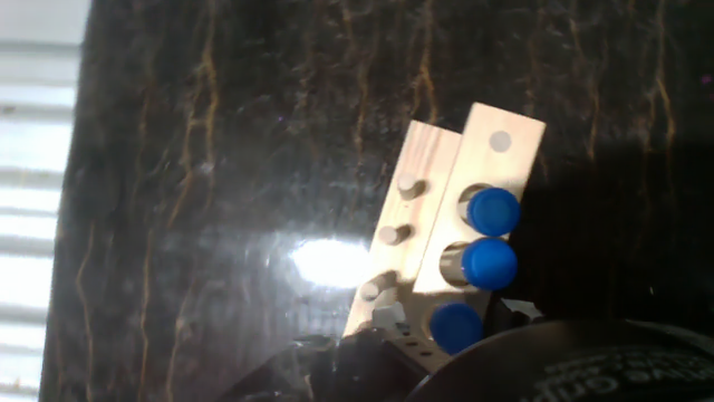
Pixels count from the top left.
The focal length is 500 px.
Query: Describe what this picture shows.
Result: A gripper at the bottom edge reaches over a pale wooden rack with pegs and capped tubes on a dark, veined, shiny surface.
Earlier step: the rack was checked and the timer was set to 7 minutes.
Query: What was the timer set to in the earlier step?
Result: The timer was set to 7 minutes.
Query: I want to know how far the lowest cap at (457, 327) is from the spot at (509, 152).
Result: 87 mm
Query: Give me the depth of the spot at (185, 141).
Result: 340 mm
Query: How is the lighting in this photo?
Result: It is uneven, with a bright glare reflecting off the surface and deep shadow on the right.
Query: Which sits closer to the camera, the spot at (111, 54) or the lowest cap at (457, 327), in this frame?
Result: the lowest cap at (457, 327)
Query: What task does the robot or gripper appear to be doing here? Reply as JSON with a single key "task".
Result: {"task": "handling capped tubes in a wooden rack"}
